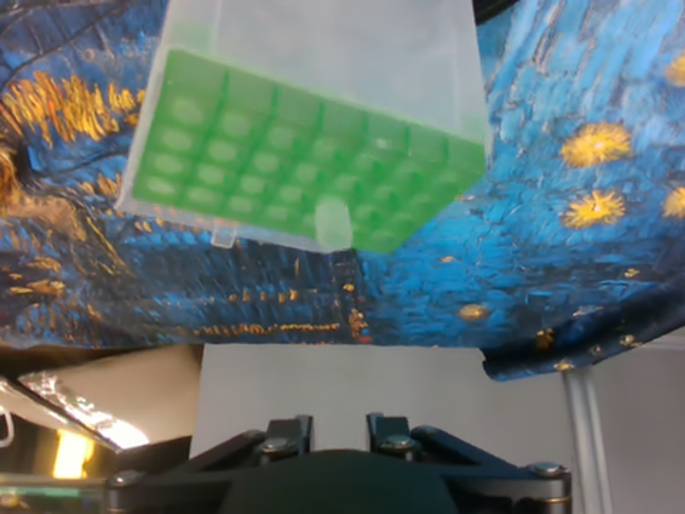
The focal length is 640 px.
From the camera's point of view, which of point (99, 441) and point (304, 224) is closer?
point (304, 224)

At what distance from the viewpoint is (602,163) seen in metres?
0.47

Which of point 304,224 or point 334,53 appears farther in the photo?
point 304,224

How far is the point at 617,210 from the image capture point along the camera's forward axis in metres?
0.53

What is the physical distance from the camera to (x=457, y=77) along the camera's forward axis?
10.06 inches

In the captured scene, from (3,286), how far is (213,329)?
0.798 feet

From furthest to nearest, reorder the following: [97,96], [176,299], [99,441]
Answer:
[99,441] → [176,299] → [97,96]

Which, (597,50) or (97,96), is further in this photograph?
(97,96)

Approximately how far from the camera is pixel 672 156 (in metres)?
0.46

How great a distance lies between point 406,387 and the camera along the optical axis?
873 millimetres

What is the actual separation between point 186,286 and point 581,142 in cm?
43.4

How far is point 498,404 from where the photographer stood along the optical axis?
2.777ft

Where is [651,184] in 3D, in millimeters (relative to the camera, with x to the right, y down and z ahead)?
(237, -55, 494)

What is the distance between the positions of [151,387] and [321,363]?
0.64 m

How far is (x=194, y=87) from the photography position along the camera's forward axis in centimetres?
20.6

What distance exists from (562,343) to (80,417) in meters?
1.17

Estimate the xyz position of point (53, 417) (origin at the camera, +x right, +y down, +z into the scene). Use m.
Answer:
(-0.669, 0.371, 1.511)

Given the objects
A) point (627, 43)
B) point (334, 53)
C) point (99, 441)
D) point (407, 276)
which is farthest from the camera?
point (99, 441)

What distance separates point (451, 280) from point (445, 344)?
0.21 meters

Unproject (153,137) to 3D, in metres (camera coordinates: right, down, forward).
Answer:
(-0.067, -0.042, 0.229)

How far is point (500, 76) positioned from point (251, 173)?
0.674ft

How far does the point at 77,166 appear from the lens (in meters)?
0.49

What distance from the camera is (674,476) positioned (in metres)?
0.81
